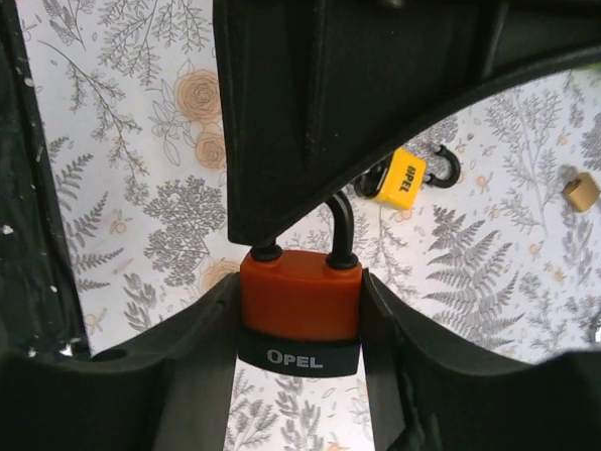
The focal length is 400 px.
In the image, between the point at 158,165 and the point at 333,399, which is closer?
the point at 158,165

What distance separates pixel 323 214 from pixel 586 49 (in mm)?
254

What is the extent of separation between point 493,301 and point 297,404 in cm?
20.5

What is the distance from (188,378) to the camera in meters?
0.077

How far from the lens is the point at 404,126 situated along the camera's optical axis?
0.323 ft

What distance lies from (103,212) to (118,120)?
0.068 m

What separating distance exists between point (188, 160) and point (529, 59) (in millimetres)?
257

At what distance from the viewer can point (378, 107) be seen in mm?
97

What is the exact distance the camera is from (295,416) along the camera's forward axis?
337 mm

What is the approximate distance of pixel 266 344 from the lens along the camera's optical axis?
0.134 meters

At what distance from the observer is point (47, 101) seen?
280 millimetres

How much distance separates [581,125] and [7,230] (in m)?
0.500

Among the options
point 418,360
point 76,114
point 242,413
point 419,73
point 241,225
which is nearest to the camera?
point 418,360

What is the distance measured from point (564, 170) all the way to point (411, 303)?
0.199 meters

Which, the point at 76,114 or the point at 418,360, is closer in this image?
the point at 418,360

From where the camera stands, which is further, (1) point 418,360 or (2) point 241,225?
(2) point 241,225

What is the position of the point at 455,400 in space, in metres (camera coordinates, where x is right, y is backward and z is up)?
(0.021, -0.052, -0.023)

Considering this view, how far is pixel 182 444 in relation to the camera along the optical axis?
0.074 metres

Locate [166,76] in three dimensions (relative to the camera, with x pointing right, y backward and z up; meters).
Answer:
(-0.099, -0.295, 0.111)

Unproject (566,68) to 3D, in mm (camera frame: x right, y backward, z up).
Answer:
(56, -83, 33)

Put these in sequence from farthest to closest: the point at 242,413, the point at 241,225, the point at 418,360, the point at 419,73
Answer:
the point at 242,413 > the point at 241,225 > the point at 419,73 > the point at 418,360

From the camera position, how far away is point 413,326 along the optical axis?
0.300ft

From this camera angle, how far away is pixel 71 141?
285 millimetres
